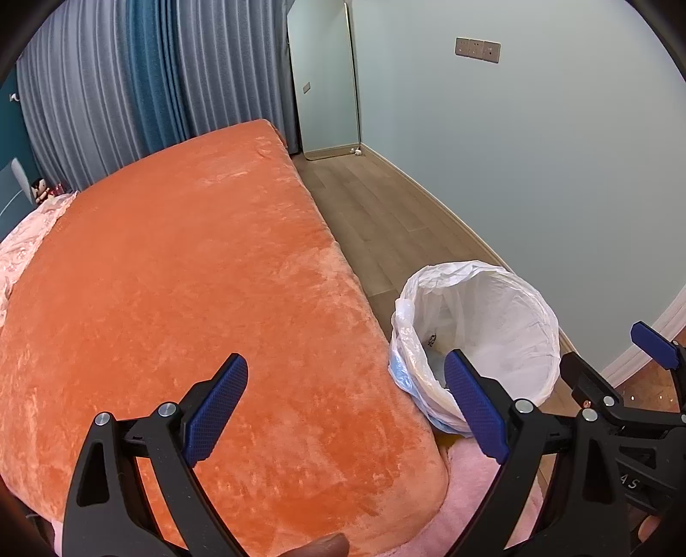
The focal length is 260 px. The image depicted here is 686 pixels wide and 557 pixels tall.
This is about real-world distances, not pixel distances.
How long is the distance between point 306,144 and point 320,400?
2093 millimetres

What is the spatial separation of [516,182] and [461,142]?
352 millimetres

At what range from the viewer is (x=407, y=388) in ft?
0.906

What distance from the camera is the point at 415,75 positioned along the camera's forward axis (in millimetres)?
1092

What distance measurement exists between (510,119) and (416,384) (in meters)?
1.020

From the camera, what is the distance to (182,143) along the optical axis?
1.165 meters

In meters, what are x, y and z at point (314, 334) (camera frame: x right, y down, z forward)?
(-0.039, 0.075, 0.349)

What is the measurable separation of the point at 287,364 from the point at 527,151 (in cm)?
103.1

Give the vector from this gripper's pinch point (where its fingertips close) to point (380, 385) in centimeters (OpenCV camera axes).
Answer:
(4.5, 9.4, 16.7)

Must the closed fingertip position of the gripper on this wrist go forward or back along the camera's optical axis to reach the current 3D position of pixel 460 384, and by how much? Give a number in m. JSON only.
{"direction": "back", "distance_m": 0.038}

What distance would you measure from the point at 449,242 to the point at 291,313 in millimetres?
1067

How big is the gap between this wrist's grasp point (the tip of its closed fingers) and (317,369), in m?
0.202

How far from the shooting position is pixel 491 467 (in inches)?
8.21

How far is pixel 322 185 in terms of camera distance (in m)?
1.646

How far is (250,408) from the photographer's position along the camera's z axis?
27.6 centimetres

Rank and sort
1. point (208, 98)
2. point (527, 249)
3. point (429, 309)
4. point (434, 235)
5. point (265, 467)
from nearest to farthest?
1. point (265, 467)
2. point (429, 309)
3. point (527, 249)
4. point (434, 235)
5. point (208, 98)

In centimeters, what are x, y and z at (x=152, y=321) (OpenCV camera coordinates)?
(-33.1, 7.5, 36.6)

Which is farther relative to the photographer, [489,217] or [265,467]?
[489,217]

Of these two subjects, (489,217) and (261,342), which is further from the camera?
(489,217)

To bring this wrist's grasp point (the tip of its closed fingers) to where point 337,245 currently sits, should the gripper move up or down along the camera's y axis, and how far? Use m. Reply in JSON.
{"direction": "up", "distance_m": 0.100}

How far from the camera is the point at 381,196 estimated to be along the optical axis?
1531 mm

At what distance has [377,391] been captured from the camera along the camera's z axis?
29.2 centimetres

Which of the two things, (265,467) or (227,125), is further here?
(227,125)

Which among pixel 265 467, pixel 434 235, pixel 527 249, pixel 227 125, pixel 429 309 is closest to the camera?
pixel 265 467

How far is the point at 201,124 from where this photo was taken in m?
1.495

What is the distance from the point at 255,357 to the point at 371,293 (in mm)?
743

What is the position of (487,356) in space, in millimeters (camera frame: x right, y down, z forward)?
(281, 152, 445)
